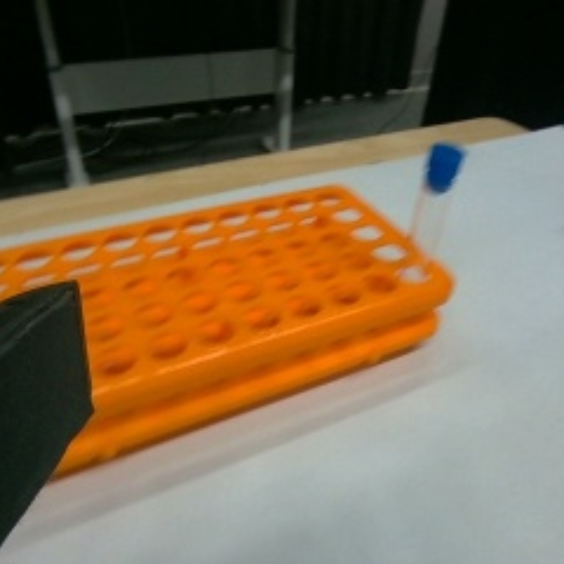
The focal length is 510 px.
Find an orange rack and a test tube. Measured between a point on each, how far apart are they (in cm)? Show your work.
Orange rack: pixel (252, 297), depth ~ 26.0 cm
Test tube: pixel (445, 156), depth ~ 23.1 cm
Offset in the image plane ~ 11.0 cm
Depth offset = 26.0 - 23.1 = 2.9 cm
Straight-line distance = sqrt(offset in the image plane**2 + depth offset**2) = sqrt(11.0**2 + 2.9**2) = 11.4 cm
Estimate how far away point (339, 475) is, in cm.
23.1
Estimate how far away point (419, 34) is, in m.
2.547
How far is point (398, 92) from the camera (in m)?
2.654
